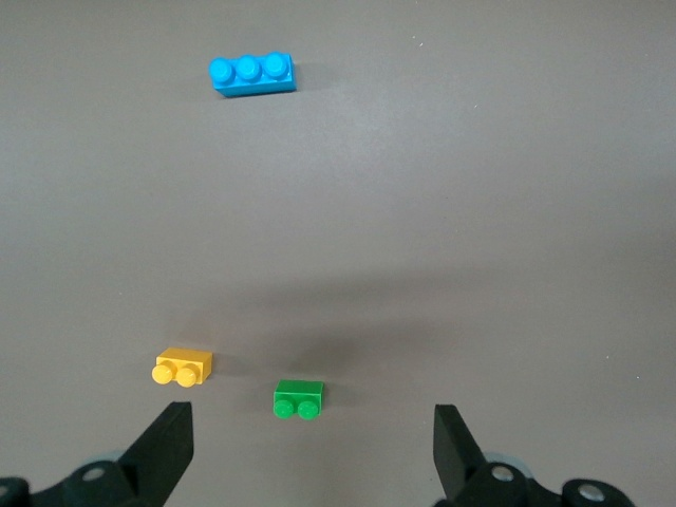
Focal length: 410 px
Does the yellow block at (186,367) have to shift right or left so it's in the horizontal middle of the photo?
Answer: Right
In the photo, do the fingertips sit to the right or to the left of the blue three-stud brick at (247,74)?
Answer: Right
In the wrist camera image, does the yellow block at (186,367) need to be moved right or left to be at the green two-stud brick at (297,396)?
Answer: Right
Up or down in the image: which way must the blue three-stud brick at (247,74) move to reach the green two-stud brick at (297,396)?
Answer: Down
To reach the blue three-stud brick at (247,74) in this image, which way should the yellow block at (186,367) go vertically?
Answer: Up
